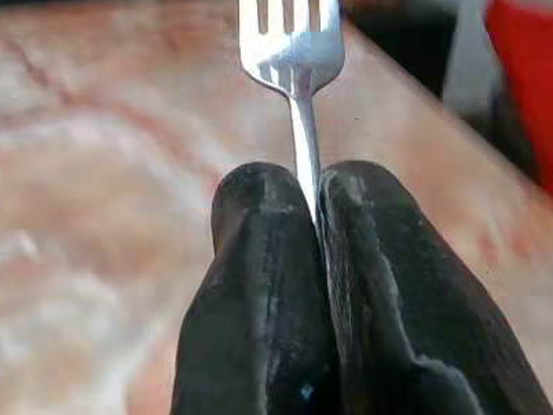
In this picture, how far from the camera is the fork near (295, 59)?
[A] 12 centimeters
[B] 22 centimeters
[A] 12 centimeters
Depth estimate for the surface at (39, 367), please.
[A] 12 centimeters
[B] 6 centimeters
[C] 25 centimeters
[C] 25 centimeters
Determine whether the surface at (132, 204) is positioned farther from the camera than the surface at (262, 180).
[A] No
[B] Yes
[B] Yes
